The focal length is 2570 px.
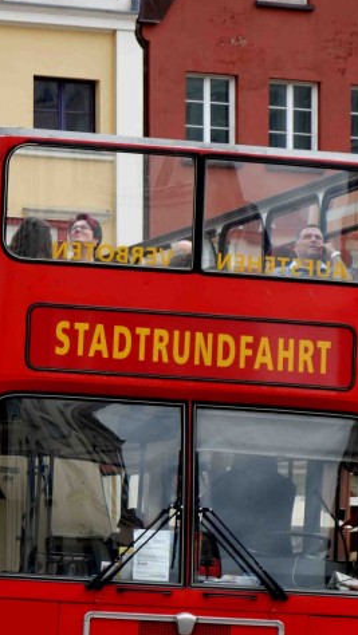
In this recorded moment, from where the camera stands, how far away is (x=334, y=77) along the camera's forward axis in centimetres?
4743

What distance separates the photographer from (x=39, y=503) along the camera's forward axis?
48.2ft

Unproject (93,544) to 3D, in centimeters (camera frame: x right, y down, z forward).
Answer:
(-49, 131, 1474)

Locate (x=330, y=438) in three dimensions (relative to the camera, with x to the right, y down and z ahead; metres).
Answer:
(0.90, 0.72, 15.19)

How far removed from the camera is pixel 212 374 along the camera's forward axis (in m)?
15.1

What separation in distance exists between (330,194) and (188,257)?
977 mm

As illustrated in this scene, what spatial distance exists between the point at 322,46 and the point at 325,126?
1500mm

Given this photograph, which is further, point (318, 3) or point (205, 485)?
point (318, 3)

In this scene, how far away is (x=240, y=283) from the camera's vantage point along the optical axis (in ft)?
50.7

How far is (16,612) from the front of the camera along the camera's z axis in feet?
48.1

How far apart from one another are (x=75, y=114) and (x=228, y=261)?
96.6 feet

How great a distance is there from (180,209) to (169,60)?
3025 centimetres

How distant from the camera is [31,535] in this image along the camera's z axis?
48.3 ft

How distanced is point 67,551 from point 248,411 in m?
1.40

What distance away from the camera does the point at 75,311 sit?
15028mm

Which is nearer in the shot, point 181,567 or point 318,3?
point 181,567

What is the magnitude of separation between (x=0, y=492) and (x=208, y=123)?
31738 millimetres

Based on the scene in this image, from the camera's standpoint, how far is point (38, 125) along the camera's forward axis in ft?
143

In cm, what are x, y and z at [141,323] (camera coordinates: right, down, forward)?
(-22, 4, 1516)

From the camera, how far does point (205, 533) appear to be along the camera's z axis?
1486 cm

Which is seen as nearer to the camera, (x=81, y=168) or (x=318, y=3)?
(x=81, y=168)
